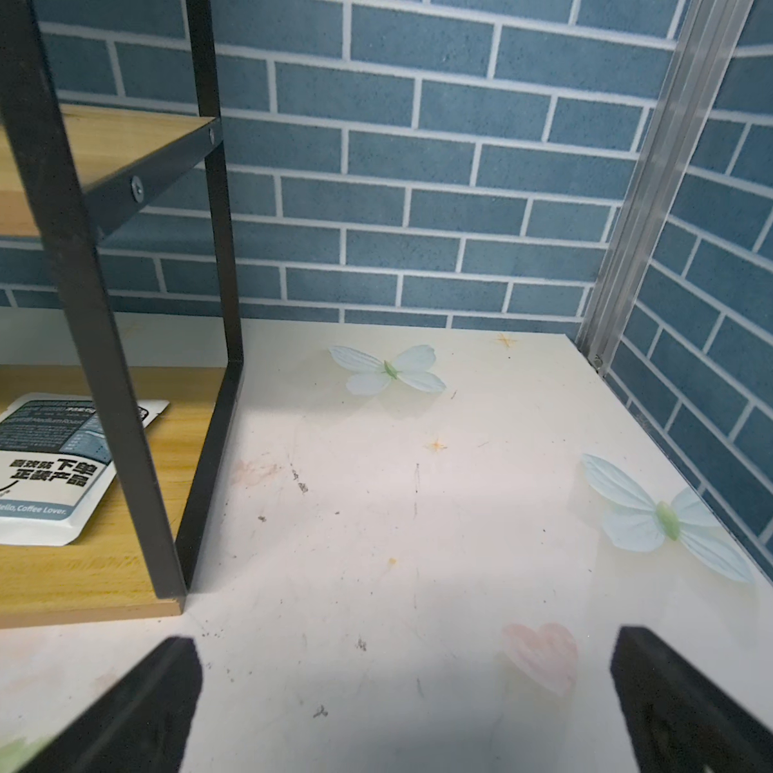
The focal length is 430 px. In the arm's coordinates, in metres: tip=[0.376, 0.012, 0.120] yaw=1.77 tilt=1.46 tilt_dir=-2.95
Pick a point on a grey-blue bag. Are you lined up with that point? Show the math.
Grey-blue bag: at (9, 468)
Going straight down, the gripper lands: below the picture
Offset right in the picture ~ -0.208 m
Offset up in the picture ~ 0.128 m
Picture right, in the arm's axes = (cos(yaw), sin(yaw)) = (cos(1.77), sin(1.77)) = (-0.198, 0.980)
Picture up, in the arm's axes = (-sin(yaw), cos(yaw)) = (-0.980, -0.198)
Move = offset right * picture right + offset up * picture up = -0.208 * (-0.198, 0.980) + 0.128 * (-0.980, -0.198) = (-0.084, -0.229) m
New position = tip + move = (0.376, 0.012) + (-0.084, -0.229) = (0.292, -0.217) m
Distance to move = sqrt((-0.084)**2 + (-0.229)**2) = 0.244 m
Lined up (within 0.02 m)? 0.244 >= 0.02, so no
